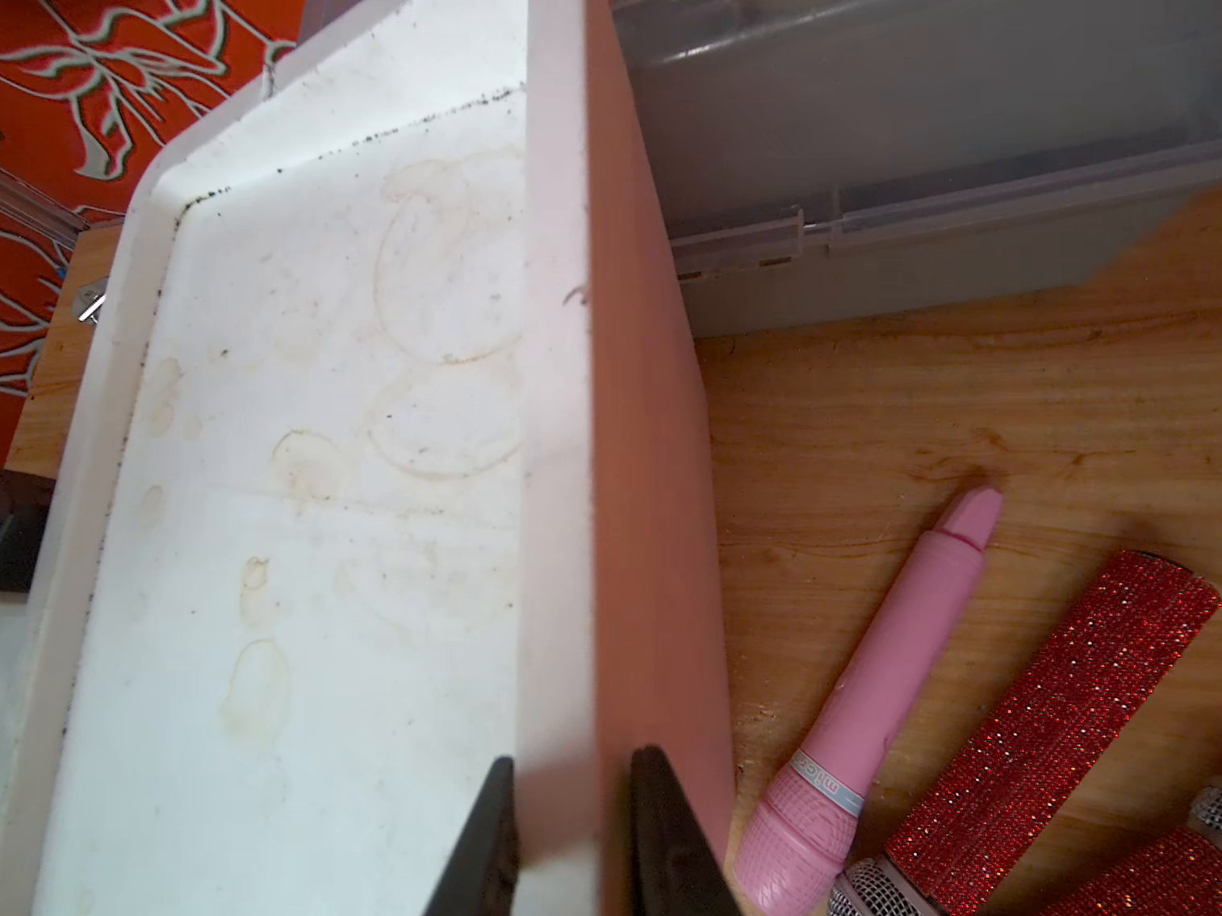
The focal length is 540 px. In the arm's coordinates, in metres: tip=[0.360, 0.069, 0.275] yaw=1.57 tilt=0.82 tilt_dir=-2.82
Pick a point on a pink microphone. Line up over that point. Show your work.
Pink microphone: pixel (885, 696)
Where the gripper would land: (585, 782)
Error right in the picture: about 0.083 m
Error up in the picture: about 0.002 m
Picture right, in the arm's axes = (cos(yaw), sin(yaw)) = (cos(1.57), sin(1.57)) = (0.001, 1.000)
Picture up, in the arm's axes = (-sin(yaw), cos(yaw)) = (-1.000, 0.001)
Move = error right * picture right + error up * picture up = 0.083 * (0.001, 1.000) + 0.002 * (-1.000, 0.001) = (-0.002, 0.083) m
New position = tip + move = (0.360, 0.069) + (-0.002, 0.083) = (0.358, 0.152) m
Length of the move = sqrt((-0.002)^2 + 0.083^2) = 0.083 m
Lined up before the move (within 0.02 m)? 0.083 >= 0.02, so no
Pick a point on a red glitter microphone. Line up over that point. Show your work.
Red glitter microphone: pixel (1060, 740)
Where the gripper would land: (585, 782)
Error right in the picture: about 0.152 m
Error up in the picture: about -0.014 m (as if seen from straight overhead; perspective puts the point's pixel above the landing spot)
Picture right, in the arm's axes = (cos(yaw), sin(yaw)) = (cos(1.57), sin(1.57)) = (0.001, 1.000)
Picture up, in the arm's axes = (-sin(yaw), cos(yaw)) = (-1.000, 0.001)
Move = error right * picture right + error up * picture up = 0.152 * (0.001, 1.000) + (-0.014) * (-1.000, 0.001) = (0.014, 0.152) m
New position = tip + move = (0.360, 0.069) + (0.014, 0.152) = (0.374, 0.221) m
Length of the move = sqrt(0.014^2 + 0.152^2) = 0.153 m
Lined up before the move (within 0.02 m)? 0.153 >= 0.02, so no
